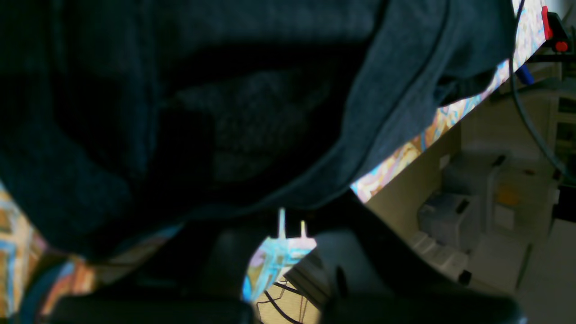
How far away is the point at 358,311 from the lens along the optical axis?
41 mm

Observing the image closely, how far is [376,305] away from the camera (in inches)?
1.59

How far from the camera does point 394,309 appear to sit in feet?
0.131
